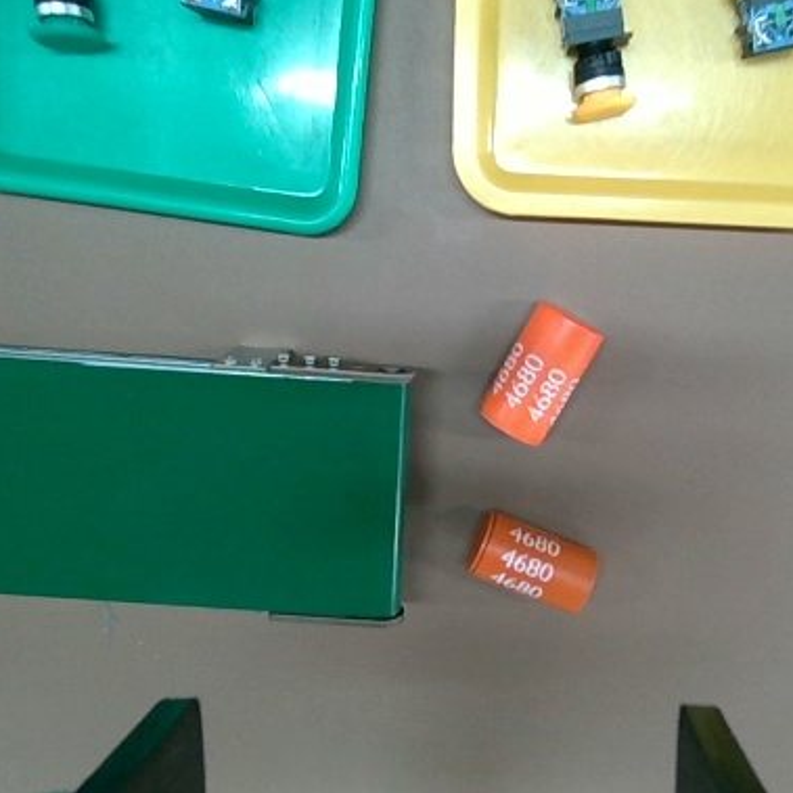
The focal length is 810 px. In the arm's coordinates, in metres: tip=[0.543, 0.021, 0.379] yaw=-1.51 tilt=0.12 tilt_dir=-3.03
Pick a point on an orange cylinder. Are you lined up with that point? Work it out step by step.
Orange cylinder: at (522, 557)
Where the gripper would land: (475, 387)
Gap right in the picture ~ 0.028 m
Gap up in the picture ~ -0.108 m
Picture right, in the arm's axes = (cos(yaw), sin(yaw)) = (cos(-1.51), sin(-1.51)) = (0.061, -0.998)
Picture up, in the arm's axes = (-sin(yaw), cos(yaw)) = (0.998, 0.061)
Move = gap right * picture right + gap up * picture up = 0.028 * (0.061, -0.998) + (-0.108) * (0.998, 0.061) = (-0.106, -0.035) m
Target = tip + move = (0.543, 0.021) + (-0.106, -0.035) = (0.437, -0.014) m
Distance to move = sqrt((-0.106)**2 + (-0.035)**2) = 0.112 m
Lined up (within 0.02 m)? 0.112 >= 0.02, so no
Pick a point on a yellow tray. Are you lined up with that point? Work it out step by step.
Yellow tray: at (785, 139)
Where the gripper would land: (475, 387)
Gap right in the picture ~ 0.194 m
Gap up in the picture ~ 0.153 m
Picture right, in the arm's axes = (cos(yaw), sin(yaw)) = (cos(-1.51), sin(-1.51)) = (0.061, -0.998)
Picture up, in the arm's axes = (-sin(yaw), cos(yaw)) = (0.998, 0.061)
Move = gap right * picture right + gap up * picture up = 0.194 * (0.061, -0.998) + 0.153 * (0.998, 0.061) = (0.165, -0.184) m
Target = tip + move = (0.543, 0.021) + (0.165, -0.184) = (0.708, -0.163) m
Distance to move = sqrt(0.165**2 + (-0.184)**2) = 0.247 m
Lined up (within 0.02 m)? 0.247 >= 0.02, so no
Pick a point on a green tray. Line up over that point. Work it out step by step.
Green tray: at (199, 118)
Where the gripper would land: (475, 387)
Gap right in the picture ~ -0.163 m
Gap up in the picture ~ 0.169 m
Picture right, in the arm's axes = (cos(yaw), sin(yaw)) = (cos(-1.51), sin(-1.51)) = (0.061, -0.998)
Picture up, in the arm's axes = (-sin(yaw), cos(yaw)) = (0.998, 0.061)
Move = gap right * picture right + gap up * picture up = -0.163 * (0.061, -0.998) + 0.169 * (0.998, 0.061) = (0.159, 0.173) m
Target = tip + move = (0.543, 0.021) + (0.159, 0.173) = (0.702, 0.194) m
Distance to move = sqrt(0.159**2 + 0.173**2) = 0.235 m
Lined up already (within 0.02 m)? 0.235 >= 0.02, so no
